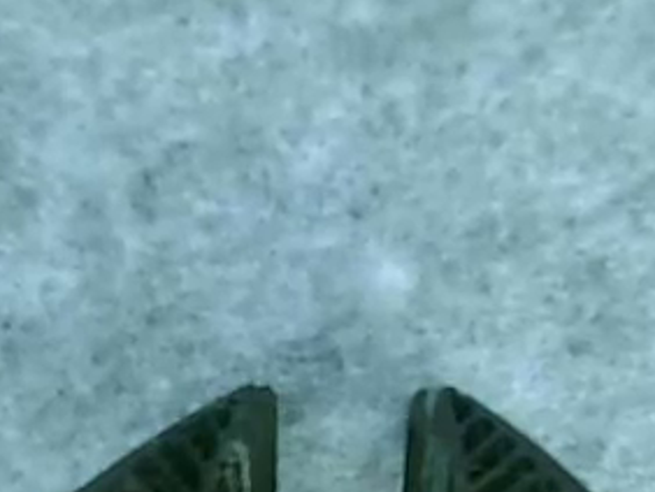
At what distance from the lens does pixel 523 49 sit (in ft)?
0.338

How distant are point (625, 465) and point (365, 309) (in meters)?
0.037

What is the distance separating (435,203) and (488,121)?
0.034 ft

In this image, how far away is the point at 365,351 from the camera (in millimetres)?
119

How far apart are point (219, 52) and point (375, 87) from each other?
0.016 meters

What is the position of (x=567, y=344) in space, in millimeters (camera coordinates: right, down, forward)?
(27, 11, 119)

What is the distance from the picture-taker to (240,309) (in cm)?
11.7

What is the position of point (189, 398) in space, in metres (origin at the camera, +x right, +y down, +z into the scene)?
(-0.016, 0.018, 0.122)

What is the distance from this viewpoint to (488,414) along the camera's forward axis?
11.4cm

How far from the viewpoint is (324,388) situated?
0.122 m

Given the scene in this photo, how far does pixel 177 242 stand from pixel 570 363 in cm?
4.7

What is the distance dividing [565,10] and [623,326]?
0.122 ft

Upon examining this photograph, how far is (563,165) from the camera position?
0.109 metres

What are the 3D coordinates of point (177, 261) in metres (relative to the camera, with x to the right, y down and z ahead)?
(-0.016, 0.002, 0.115)

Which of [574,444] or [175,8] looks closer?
[175,8]

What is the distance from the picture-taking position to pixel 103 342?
12.0cm

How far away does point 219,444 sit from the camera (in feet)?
0.347

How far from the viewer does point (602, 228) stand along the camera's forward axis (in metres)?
0.112

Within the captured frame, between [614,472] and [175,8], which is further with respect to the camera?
[614,472]
